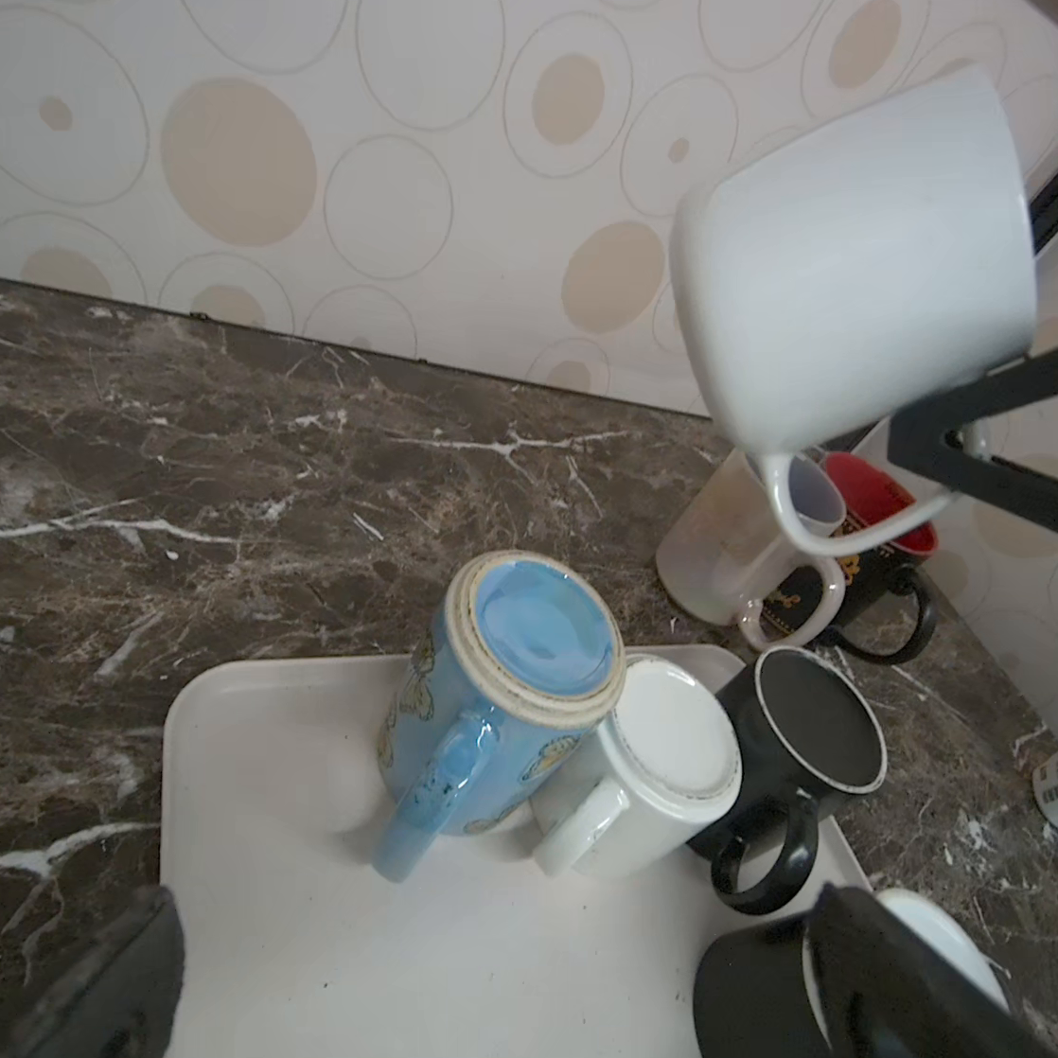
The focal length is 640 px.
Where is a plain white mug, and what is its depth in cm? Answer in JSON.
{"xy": [726, 555], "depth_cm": 45.3}
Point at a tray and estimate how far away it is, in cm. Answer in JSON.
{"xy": [480, 996], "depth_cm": 27.7}
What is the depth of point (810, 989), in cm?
25.9
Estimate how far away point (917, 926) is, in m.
0.259
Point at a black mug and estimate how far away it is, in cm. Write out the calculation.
Pixel: (807, 728)
Opposite edges: (709, 859), (844, 678)
Span in the image = √((844 − 709)² + (859 − 678)²) = 226 px
Real span ≈ 11.9 cm
Depth = focal length × real span / span in the image = 640 × 11.9 / 226 = 33.7 cm
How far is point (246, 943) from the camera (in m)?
0.255
